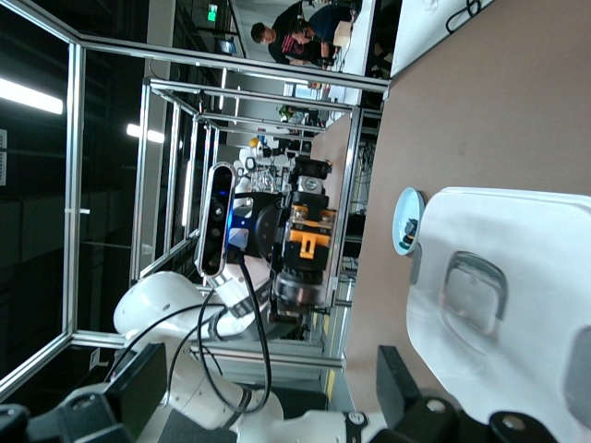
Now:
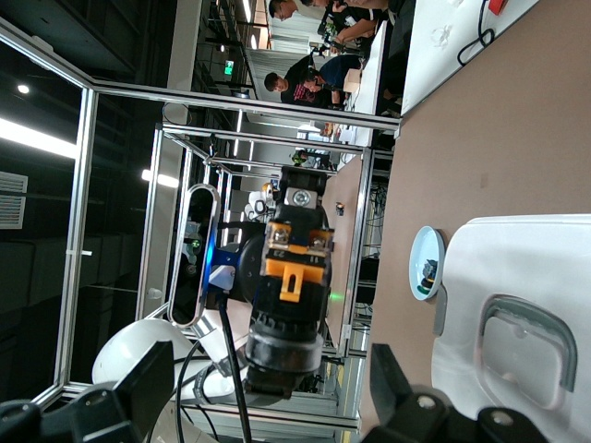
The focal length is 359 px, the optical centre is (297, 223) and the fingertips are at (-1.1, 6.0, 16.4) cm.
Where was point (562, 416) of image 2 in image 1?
[495, 338]
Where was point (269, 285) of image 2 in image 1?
[292, 247]
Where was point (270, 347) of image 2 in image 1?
[292, 288]
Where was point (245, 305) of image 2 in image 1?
[257, 260]
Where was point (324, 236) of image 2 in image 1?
[329, 214]
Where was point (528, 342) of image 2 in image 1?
[478, 287]
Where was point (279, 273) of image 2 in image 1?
[299, 239]
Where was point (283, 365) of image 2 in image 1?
[300, 299]
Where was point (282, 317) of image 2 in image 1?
[301, 268]
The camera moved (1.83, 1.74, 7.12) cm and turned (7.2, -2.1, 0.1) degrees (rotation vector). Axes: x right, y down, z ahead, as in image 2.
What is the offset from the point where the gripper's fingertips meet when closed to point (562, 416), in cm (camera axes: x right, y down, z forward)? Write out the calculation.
Same point in image 1: (495, 338)
Lens distortion: small
Corrected for the turn = (495, 338) rotated by (-7.2, 2.1, -0.1) degrees = (524, 393)
Parallax in x = 524 − 562 = -38 px
Pixels from centre = 524 − 297 = 227 px
Depth = (focal length × move right − pixels from centre × move ahead) ÷ parallax = (359 × 1.83 − 227 × 7.12) ÷ (-38) = (656.97 − 1616.24) ÷ (-38) = -959.27 ÷ (-38) = 25.2 cm
Right of the camera ≈ 18.8 cm
Down from the camera ≈ 13.7 cm
From the fingertips = (right, down, depth) − fingertips = (18.8, 13.7, 25.2) − (-1.1, 6.0, 16.4) = (19.9, 7.7, 8.8) cm
Between the fingers? no
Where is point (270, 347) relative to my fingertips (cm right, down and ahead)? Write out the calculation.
Same point in image 1: (292, 288)
Lens distortion: small
Corrected for the turn = (292, 288) rotated by (-7.2, 2.1, -0.1) degrees = (305, 336)
Parallax in x = 305 − 270 = 35 px
Pixels from centre = 305 − 297 = 8 px
Depth = (focal length × move right − pixels from centre × move ahead) ÷ parallax = (359 × 1.83 − 8 × 7.12) ÷ 35 = (656.97 − 56.96) ÷ 35 = 600.01 ÷ 35 = 17.1 cm
Right of the camera = (x − centre x) × depth ÷ focal length = (270 − 297) × 17.1 ÷ 359 = -1.3 cm
Down from the camera = (y − centre y) × depth ÷ focal length = (347 − 223) × 17.1 ÷ 359 = 5.9 cm
From the fingertips = (right, down, depth) − fingertips = (-1.3, 5.9, 17.1) − (-1.1, 6.0, 16.4) = (-0.2, -0.1, 0.7) cm
Between the fingers? maybe
